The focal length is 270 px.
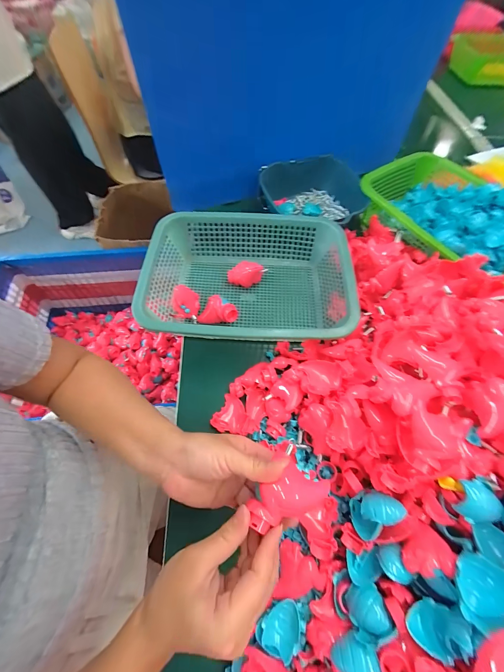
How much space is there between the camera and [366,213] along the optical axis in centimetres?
61.4

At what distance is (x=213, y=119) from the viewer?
33.3 cm

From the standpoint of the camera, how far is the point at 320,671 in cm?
28.0

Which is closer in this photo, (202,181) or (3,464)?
(3,464)

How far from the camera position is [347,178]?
618mm

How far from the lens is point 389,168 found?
58.7 cm

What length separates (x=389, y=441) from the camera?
0.320m

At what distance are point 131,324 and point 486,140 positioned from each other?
4.396 feet

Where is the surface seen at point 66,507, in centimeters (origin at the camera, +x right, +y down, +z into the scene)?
(-21.1, 19.4, 30.3)

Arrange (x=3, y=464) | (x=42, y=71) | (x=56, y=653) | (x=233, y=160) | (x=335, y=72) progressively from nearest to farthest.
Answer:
(x=3, y=464), (x=56, y=653), (x=335, y=72), (x=233, y=160), (x=42, y=71)

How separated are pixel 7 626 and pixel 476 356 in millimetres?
545

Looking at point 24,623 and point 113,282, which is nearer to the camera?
point 24,623

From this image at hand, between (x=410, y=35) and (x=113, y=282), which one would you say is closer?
(x=410, y=35)

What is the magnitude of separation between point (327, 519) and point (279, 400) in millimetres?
158

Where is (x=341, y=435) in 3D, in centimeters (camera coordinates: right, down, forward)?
(11.5, 12.9, 34.5)

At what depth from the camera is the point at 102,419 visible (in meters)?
0.301

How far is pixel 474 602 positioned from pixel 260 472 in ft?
0.719

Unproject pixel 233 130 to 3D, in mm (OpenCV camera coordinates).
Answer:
(-25, -283, 367)

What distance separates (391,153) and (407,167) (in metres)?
0.216

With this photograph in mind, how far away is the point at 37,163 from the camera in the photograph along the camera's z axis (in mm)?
1225

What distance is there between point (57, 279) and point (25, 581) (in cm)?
103.4

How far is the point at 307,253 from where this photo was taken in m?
0.556

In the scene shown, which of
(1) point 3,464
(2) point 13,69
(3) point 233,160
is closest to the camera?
(1) point 3,464
